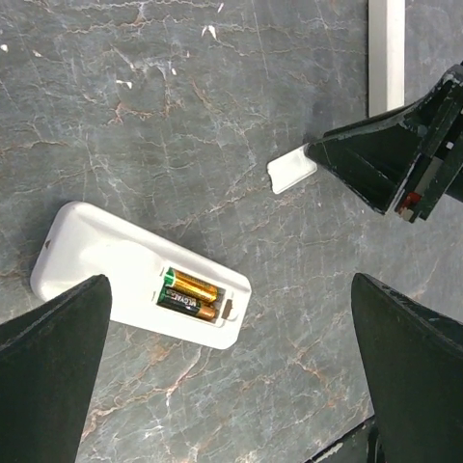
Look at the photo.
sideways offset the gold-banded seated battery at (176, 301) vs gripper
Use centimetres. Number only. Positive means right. -3.0
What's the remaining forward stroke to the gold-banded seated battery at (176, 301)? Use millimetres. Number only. 36
